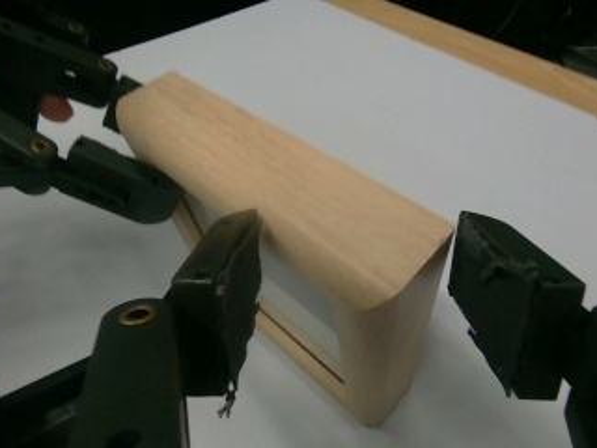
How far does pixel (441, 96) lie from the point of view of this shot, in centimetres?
35.0

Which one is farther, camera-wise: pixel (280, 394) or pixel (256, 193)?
pixel (280, 394)

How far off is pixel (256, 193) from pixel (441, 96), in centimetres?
28.9

